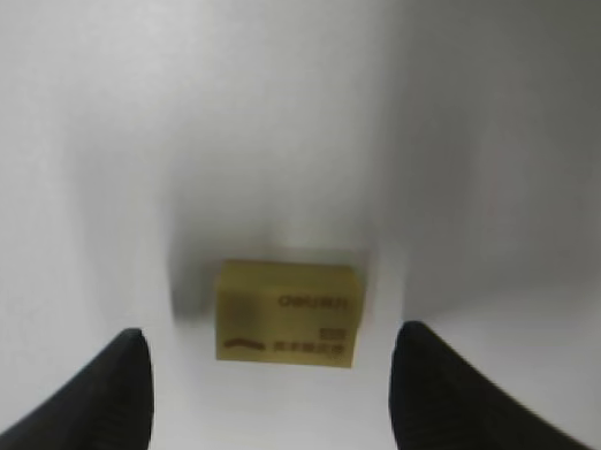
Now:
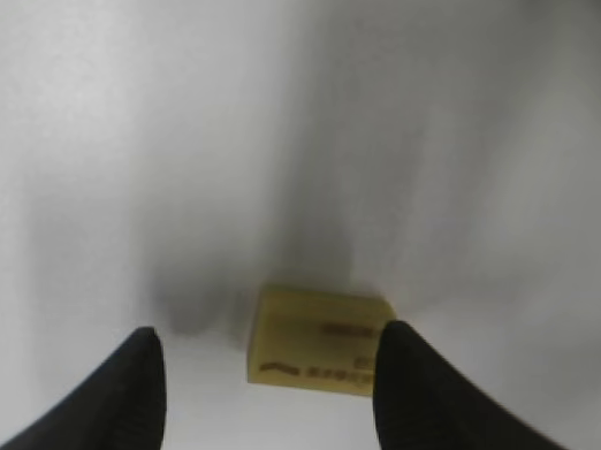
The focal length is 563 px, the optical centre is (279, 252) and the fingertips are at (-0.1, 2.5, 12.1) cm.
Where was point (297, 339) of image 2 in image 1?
[255, 315]
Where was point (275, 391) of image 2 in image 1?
[243, 366]
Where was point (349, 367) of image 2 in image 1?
[316, 339]
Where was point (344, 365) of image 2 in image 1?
[311, 337]
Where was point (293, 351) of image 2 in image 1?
[256, 327]
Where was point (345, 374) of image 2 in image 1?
[313, 346]
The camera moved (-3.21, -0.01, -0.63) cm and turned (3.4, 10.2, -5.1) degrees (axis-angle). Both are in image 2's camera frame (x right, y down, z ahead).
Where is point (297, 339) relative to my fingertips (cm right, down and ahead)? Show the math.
Match in image 1: (255, 315)
Lens distortion: small
Corrected for the turn = (255, 315) rotated by (-3.4, -10.2, 5.1) degrees = (145, 344)
Disparity in x = 145 - 297 = -152 px
Pixels from centre = 145 - 279 = -134 px
Depth = (focal length · move right - pixels from centre · move ahead) / disparity = (563 · (-3.21) - (-134) · (-0.63)) / (-152) = (-1807.23 - 84.42) / (-152) = -1891.65 / (-152) = 12.4 cm
Right of the camera = (x - centre x) · depth / focal length = (297 - 279) · 12.4 / 563 = 0.4 cm
Down from the camera = (y - centre y) · depth / focal length = (339 - 252) · 12.4 / 563 = 1.9 cm
Offset = (right, down, depth) - fingertips = (0.4, 1.9, 12.4) - (-0.1, 2.5, 12.1) = (0.5, -0.6, 0.3) cm
Between the fingers? maybe
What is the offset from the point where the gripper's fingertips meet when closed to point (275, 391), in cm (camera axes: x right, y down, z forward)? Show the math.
Match in image 1: (243, 366)
Lens distortion: small
Corrected for the turn = (243, 366) rotated by (-3.4, -10.2, 5.1) degrees = (127, 397)
Disparity in x = 127 - 275 = -148 px
Pixels from centre = 127 - 279 = -152 px
Depth = (focal length · move right - pixels from centre · move ahead) / disparity = (563 · (-3.21) - (-152) · (-0.63)) / (-148) = (-1807.23 - 95.76) / (-148) = -1902.99 / (-148) = 12.9 cm
Right of the camera = (x - centre x) · depth / focal length = (275 - 279) · 12.9 / 563 = -0.1 cm
Down from the camera = (y - centre y) · depth / focal length = (391 - 252) · 12.9 / 563 = 3.2 cm
Offset = (right, down, depth) - fingertips = (-0.1, 3.2, 12.9) - (-0.1, 2.5, 12.1) = (0.0, 0.7, 0.8) cm
Between the fingers? yes
